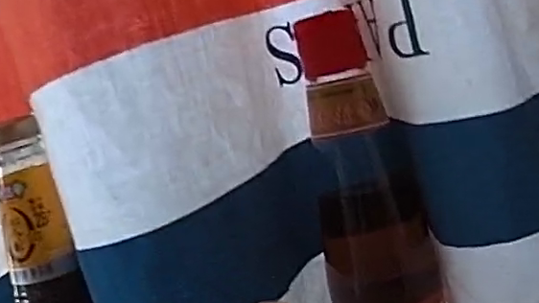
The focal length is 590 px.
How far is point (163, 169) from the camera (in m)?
0.25
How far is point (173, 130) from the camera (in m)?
0.25
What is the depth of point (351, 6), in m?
0.29
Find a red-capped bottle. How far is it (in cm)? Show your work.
Position in the image: (379, 251)
Opposite edges: (324, 246), (427, 225)
Size in pixels = √((427 − 324)² + (246 − 225)²) = 105 px
Real size ≈ 5.6 cm
Distance from the camera = focal length × real size ÷ size in pixels = 590 × 5.6 ÷ 105 = 31.5 cm
